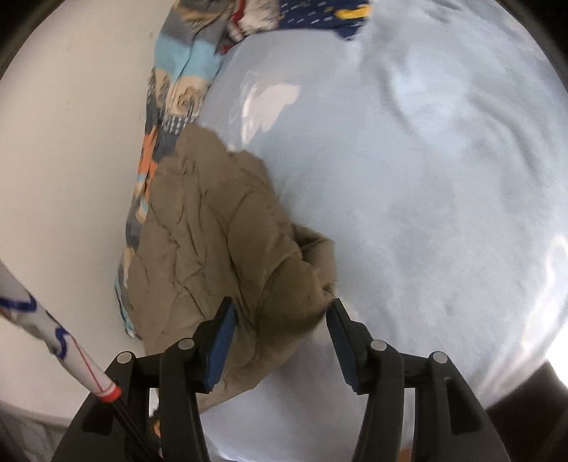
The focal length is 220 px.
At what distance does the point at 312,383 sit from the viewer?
6.92 inches

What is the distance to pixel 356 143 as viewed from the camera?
0.526 feet

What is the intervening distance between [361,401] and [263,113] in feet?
1.193

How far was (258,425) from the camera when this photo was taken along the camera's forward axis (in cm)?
23.4

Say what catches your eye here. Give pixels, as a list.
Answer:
- jacket (220, 241)

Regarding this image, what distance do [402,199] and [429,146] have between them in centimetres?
4.5

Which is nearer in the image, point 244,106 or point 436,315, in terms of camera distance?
point 436,315

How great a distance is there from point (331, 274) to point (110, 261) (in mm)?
1697

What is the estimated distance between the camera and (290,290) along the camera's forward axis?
0.110 meters

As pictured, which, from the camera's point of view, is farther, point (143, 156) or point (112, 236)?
point (112, 236)

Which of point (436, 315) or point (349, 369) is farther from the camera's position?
point (436, 315)

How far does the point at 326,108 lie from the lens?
19.1 cm

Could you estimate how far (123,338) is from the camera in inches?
39.16

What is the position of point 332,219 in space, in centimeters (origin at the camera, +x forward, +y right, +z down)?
(17.7, 4.3, -2.1)

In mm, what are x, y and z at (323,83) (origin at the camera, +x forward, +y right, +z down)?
(197, 49, -186)

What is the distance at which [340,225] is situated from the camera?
0.170 meters

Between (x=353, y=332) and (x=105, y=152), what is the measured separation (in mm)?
1326

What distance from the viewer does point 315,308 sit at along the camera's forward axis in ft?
0.351
